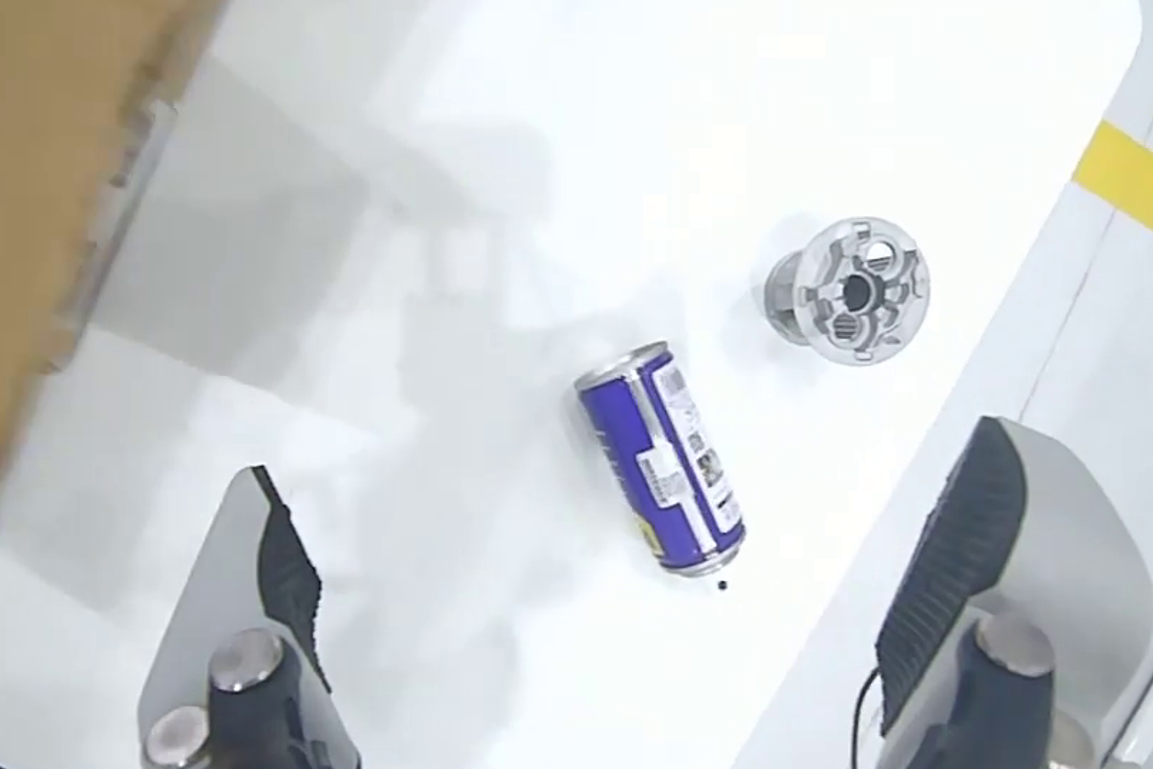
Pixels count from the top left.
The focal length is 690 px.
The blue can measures 4.0 centimeters across.
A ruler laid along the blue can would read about 9.6 centimeters.
